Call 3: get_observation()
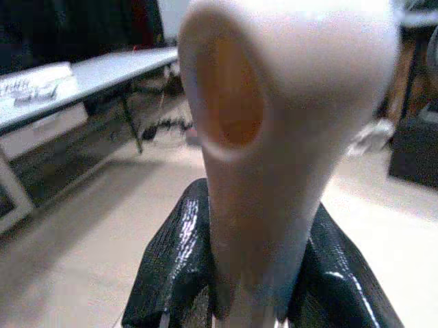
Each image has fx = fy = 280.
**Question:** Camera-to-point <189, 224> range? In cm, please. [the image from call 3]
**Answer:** 6.3

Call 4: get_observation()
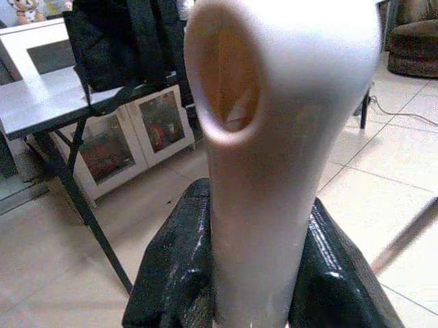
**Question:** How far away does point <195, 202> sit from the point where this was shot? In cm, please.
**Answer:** 7.3

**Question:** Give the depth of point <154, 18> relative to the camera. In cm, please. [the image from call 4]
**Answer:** 53.0

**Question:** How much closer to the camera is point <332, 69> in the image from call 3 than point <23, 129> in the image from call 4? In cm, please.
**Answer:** 46.6

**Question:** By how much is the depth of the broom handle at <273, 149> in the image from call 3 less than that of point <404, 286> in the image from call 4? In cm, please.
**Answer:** 74.2

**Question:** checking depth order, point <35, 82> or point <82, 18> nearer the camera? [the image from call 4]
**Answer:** point <82, 18>

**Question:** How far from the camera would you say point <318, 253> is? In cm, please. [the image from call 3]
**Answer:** 6.0

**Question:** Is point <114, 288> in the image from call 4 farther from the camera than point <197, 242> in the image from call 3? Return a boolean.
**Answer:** True

